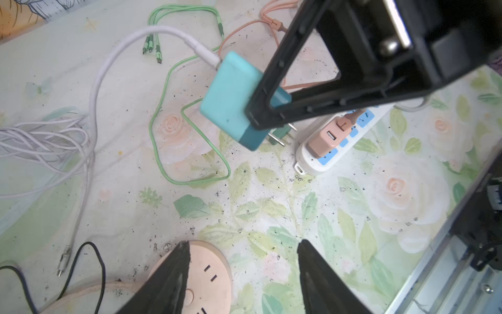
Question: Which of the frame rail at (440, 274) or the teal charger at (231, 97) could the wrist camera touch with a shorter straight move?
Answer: the teal charger

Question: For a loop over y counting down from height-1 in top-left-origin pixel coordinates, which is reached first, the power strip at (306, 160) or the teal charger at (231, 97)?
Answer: the power strip

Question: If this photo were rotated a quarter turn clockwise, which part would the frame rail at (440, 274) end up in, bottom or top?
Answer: bottom

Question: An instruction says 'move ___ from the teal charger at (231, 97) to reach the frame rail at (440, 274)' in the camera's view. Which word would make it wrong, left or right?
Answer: left

